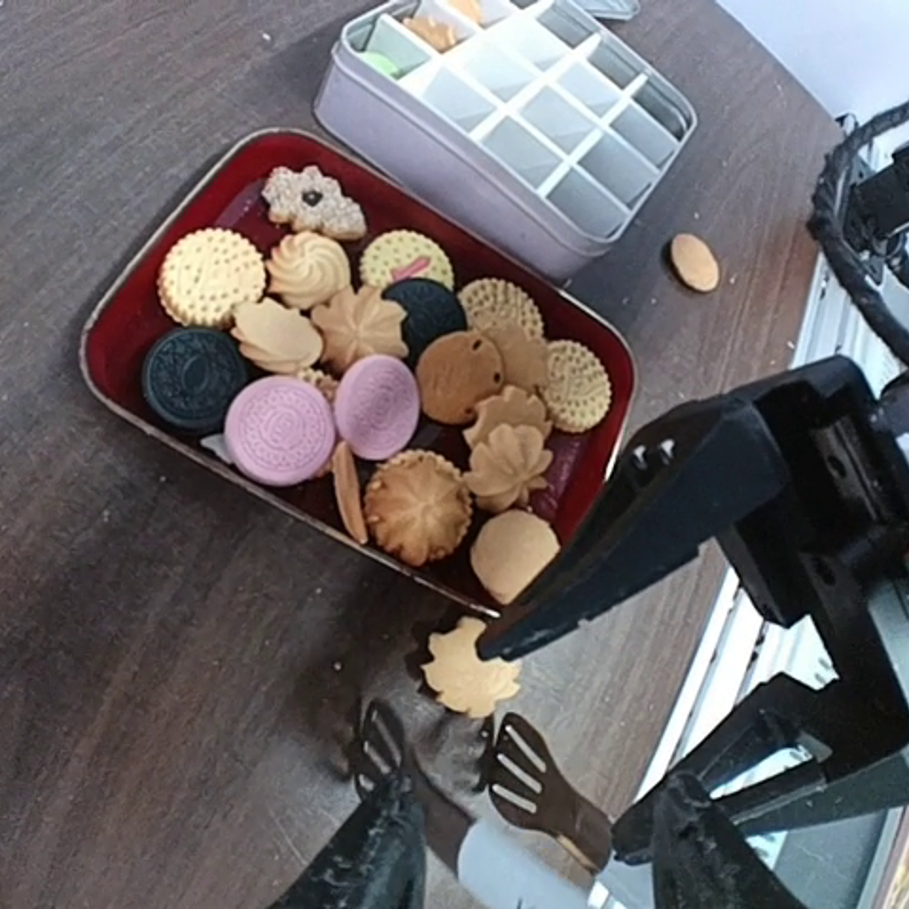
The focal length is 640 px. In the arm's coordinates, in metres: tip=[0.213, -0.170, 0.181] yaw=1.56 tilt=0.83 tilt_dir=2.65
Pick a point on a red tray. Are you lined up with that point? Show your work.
Red tray: pixel (127, 320)
Where the gripper would land if it went straight down: (345, 710)
Error right in the image ≈ -0.113 m
Error up in the image ≈ 0.149 m
Image right, in the arm's axes = (cos(yaw), sin(yaw)) = (cos(1.56), sin(1.56)) = (0.011, 1.000)
Image up, in the arm's axes = (-sin(yaw), cos(yaw)) = (-1.000, 0.011)
Move = error right * image right + error up * image up = -0.113 * (0.011, 1.000) + 0.149 * (-1.000, 0.011) = (-0.150, -0.111) m
Target = tip + move = (0.213, -0.170) + (-0.150, -0.111) = (0.063, -0.281) m
Distance to move = sqrt((-0.150)^2 + (-0.111)^2) = 0.187 m
Lined up (within 0.02 m)? 0.187 >= 0.02, so no
